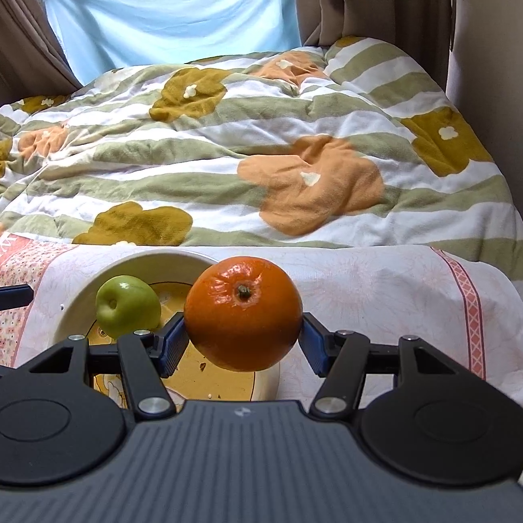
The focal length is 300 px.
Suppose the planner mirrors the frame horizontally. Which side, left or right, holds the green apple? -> Right
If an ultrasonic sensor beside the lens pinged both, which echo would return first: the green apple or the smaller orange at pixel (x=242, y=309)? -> The smaller orange
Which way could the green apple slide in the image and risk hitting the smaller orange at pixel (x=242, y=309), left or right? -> Right
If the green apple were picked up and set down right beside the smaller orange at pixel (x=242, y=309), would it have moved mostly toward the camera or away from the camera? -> Toward the camera
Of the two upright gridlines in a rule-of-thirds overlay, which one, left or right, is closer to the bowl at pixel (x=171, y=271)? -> Left
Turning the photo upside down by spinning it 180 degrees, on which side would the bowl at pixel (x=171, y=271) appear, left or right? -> Right
